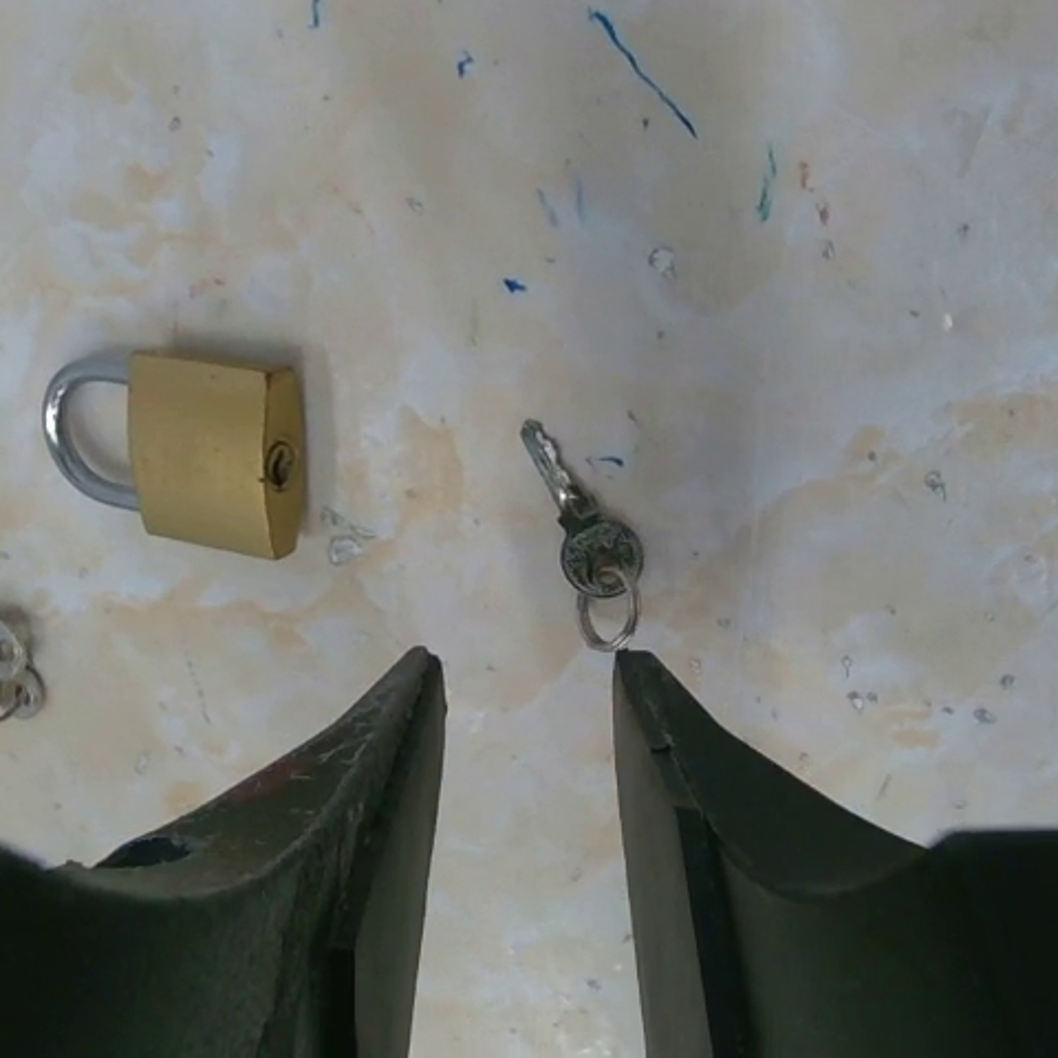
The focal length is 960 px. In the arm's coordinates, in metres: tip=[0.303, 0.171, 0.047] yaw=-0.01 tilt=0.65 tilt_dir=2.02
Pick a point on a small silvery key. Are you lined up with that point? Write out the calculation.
Small silvery key: pixel (600, 552)
Going straight down, the gripper lands at: (587, 602)
Error right in the picture ≈ 0.002 m
Error up in the picture ≈ 0.010 m
Picture right, in the arm's axes = (cos(yaw), sin(yaw)) = (cos(-0.01), sin(-0.01)) = (1.000, -0.010)
Picture up, in the arm's axes = (-sin(yaw), cos(yaw)) = (0.010, 1.000)
Move = error right × picture right + error up × picture up = 0.002 × (1.000, -0.010) + 0.010 × (0.010, 1.000) = (0.002, 0.010) m
New position = tip + move = (0.303, 0.171) + (0.002, 0.010) = (0.305, 0.181) m
Length of the move = √(0.002² + 0.010²) = 0.010 m
Lined up (within 0.02 m)? 0.010 < 0.02, so yes
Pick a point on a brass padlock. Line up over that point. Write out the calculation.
Brass padlock: pixel (217, 408)
Going straight down, the gripper lands at: (587, 602)
Error right in the picture ≈ -0.067 m
Error up in the picture ≈ 0.034 m
Picture right, in the arm's axes = (cos(yaw), sin(yaw)) = (cos(-0.01), sin(-0.01)) = (1.000, -0.010)
Picture up, in the arm's axes = (-sin(yaw), cos(yaw)) = (0.010, 1.000)
Move = error right × picture right + error up × picture up = -0.067 × (1.000, -0.010) + 0.034 × (0.010, 1.000) = (-0.067, 0.035) m
New position = tip + move = (0.303, 0.171) + (-0.067, 0.035) = (0.236, 0.206) m
Length of the move = √((-0.067)² + 0.035²) = 0.076 m
Lined up already (within 0.02 m)? 0.076 ≥ 0.02, so no
